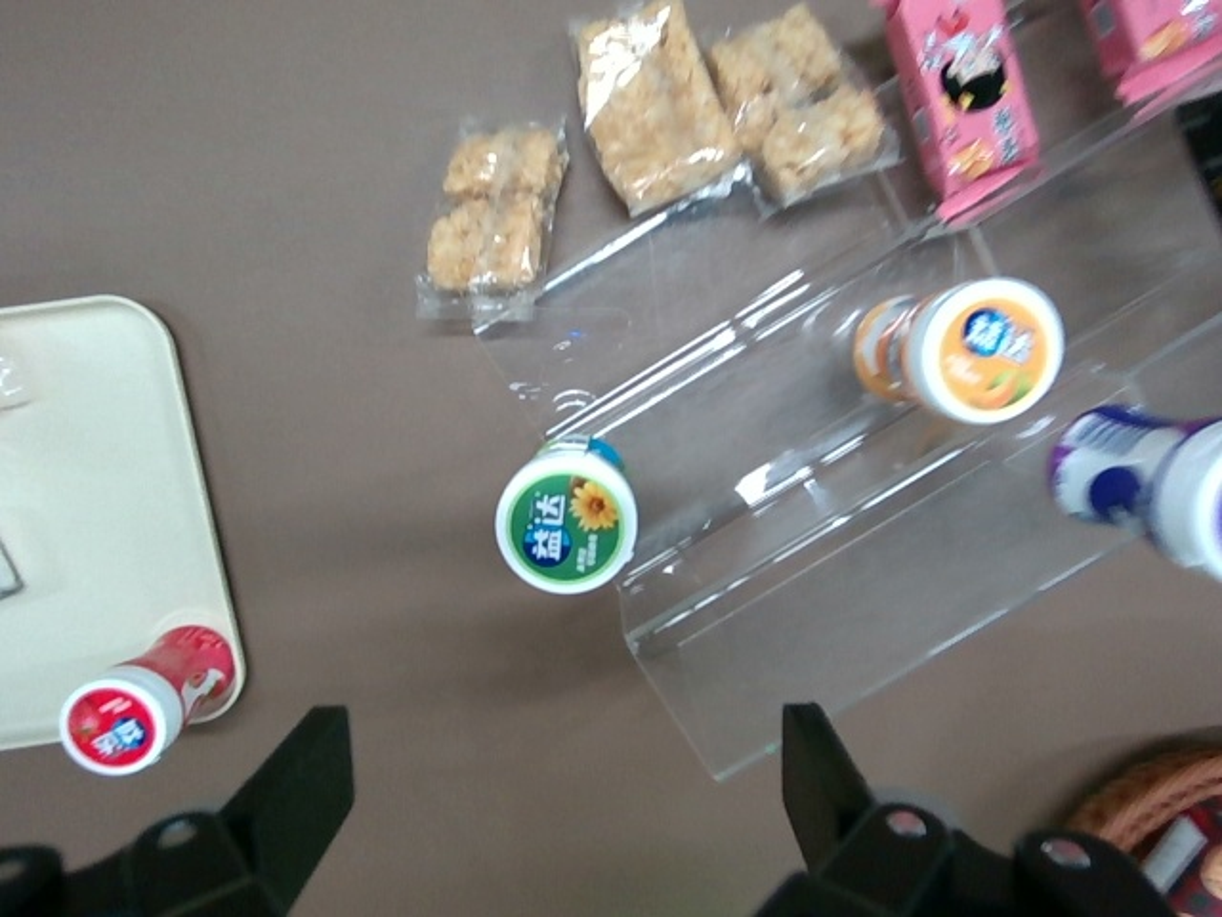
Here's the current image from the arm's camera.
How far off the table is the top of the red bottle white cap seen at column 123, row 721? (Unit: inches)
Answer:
3.4
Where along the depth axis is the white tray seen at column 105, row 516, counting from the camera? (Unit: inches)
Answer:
17.8
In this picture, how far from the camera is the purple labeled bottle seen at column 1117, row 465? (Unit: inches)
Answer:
10.5
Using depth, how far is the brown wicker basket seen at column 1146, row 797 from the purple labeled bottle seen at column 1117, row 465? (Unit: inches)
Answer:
11.6
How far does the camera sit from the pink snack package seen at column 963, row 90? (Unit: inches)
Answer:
14.2
